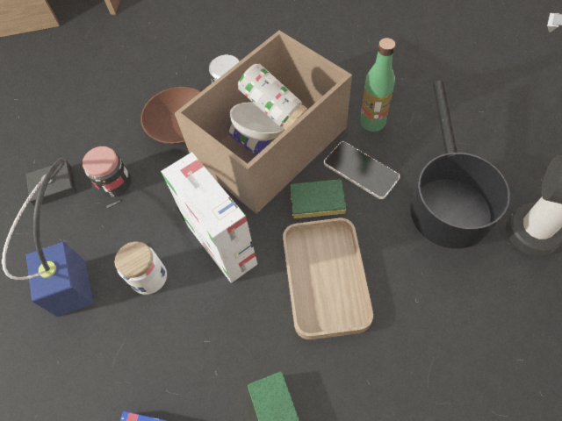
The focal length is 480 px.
I need the actual distance from the spot at pixel (490, 303) to the phone at (362, 170), not the on-screen one. Measure in millimeters. Number only. 371
How far apart are the sponge at (317, 198) and the jar at (270, 96) in real space, point to point? Measure in millimeters. Number only. 230
What depth would a depth sensor at the camera report for the jar at (270, 96)? Measure in millimeters. Number only. 912
Compute the norm of the vector from the spot at pixel (86, 148) to the bowl at (254, 122). Measure in millimeters. Number only. 407
What's the distance to the spot at pixel (430, 353) from the camera position? Measure in millimeters. Number only. 856
Tell me the distance between the spot at pixel (486, 86) and the spot at pixel (430, 353). Measure in millimeters. Number only. 667
Quick one: depth of the spot at pixel (486, 86)? Measure in millimeters. Number only. 1145
